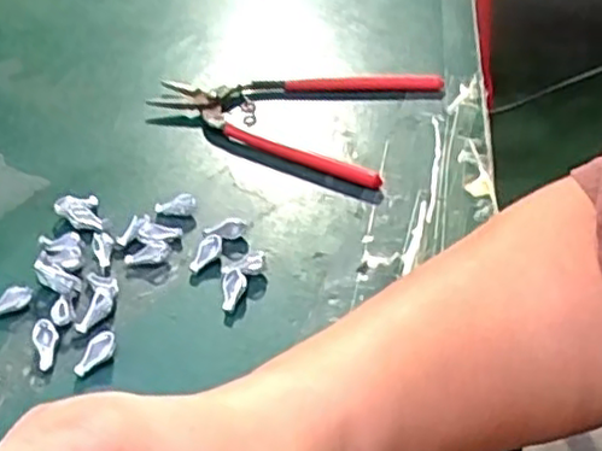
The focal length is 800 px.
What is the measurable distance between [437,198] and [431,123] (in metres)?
0.070

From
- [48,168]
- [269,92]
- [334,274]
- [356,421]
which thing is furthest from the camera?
[269,92]

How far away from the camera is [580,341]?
27.2 centimetres

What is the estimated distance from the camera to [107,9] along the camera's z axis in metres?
0.570

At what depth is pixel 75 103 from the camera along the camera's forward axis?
0.481 meters

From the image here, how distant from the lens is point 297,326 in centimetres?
35.0

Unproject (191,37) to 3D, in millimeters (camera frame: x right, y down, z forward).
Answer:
(-74, -127, 538)

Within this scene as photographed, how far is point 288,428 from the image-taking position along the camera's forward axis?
0.688ft

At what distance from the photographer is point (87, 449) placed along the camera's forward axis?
0.172 m

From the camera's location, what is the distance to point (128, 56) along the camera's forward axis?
1.707ft

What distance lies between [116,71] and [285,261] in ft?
0.666

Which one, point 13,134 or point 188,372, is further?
point 13,134

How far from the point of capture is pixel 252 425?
0.205 meters

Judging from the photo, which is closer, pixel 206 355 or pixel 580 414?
pixel 580 414

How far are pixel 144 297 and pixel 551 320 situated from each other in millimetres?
182

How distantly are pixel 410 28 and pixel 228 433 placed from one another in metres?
0.416

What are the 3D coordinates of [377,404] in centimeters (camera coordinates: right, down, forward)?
(2.2, 5.2, 23.0)

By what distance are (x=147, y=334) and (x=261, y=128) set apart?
153 millimetres

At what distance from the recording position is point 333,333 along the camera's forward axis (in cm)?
25.6

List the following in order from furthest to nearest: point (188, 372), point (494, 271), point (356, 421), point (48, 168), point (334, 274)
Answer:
point (48, 168)
point (334, 274)
point (188, 372)
point (494, 271)
point (356, 421)

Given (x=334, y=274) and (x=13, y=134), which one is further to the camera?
(x=13, y=134)

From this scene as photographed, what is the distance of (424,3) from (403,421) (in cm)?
41.5

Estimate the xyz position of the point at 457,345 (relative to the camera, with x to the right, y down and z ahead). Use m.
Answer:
(0.050, 0.038, 0.254)
